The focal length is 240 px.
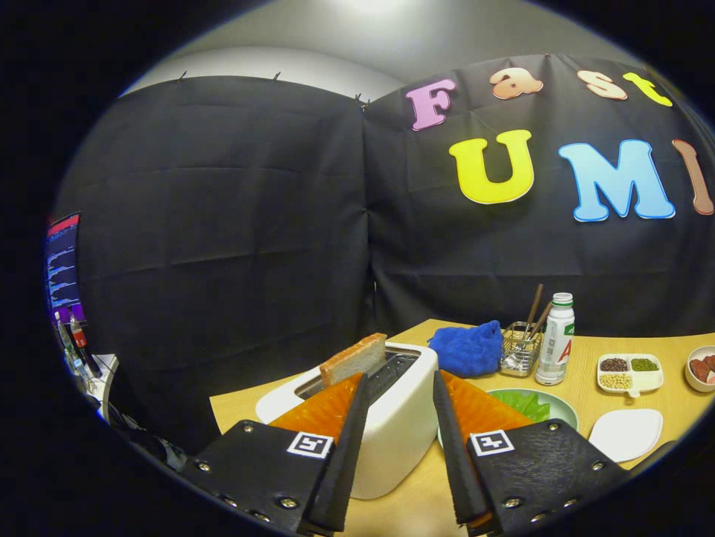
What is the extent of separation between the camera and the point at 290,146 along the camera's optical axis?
2.914 feet

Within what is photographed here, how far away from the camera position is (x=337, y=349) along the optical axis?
1.062 metres

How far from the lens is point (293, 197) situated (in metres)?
0.921

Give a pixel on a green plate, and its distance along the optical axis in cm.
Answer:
(567, 409), 19.6 cm

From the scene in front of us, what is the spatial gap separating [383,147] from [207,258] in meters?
0.953

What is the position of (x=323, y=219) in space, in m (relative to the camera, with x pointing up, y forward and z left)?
(0.237, 1.019, 0.149)

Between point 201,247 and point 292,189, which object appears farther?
point 292,189

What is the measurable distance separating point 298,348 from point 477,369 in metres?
0.732

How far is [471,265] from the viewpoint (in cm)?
80.1

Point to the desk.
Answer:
[672,388]

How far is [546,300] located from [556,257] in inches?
6.33

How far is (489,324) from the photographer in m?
0.507

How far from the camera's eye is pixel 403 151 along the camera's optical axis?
0.979m

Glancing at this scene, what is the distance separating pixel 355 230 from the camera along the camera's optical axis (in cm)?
112.7

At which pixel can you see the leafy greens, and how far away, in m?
(531, 406), 0.244 m

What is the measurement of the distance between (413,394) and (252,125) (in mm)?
1102

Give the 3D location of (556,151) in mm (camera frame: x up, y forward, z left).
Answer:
(455, 494, -604)

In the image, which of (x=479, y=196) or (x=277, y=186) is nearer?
(x=479, y=196)

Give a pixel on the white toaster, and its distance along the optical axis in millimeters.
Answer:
[375,418], 160 millimeters

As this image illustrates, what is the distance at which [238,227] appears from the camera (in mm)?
793

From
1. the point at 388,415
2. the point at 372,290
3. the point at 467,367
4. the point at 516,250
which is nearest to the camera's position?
the point at 388,415

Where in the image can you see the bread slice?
(354, 358)
